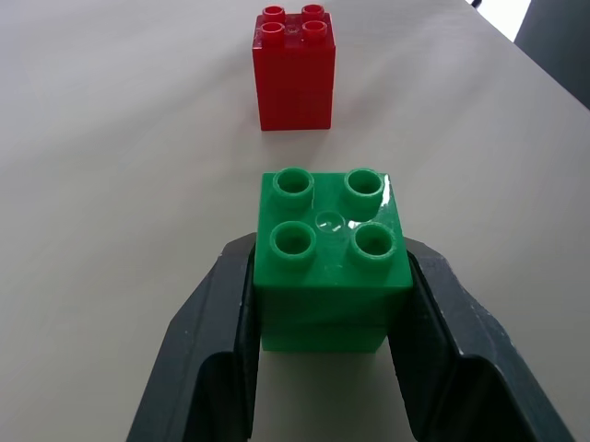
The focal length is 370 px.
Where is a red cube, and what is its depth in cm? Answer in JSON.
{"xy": [293, 48], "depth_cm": 14.0}
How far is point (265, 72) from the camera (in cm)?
14.8
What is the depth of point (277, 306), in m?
0.074
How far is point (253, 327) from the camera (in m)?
0.071
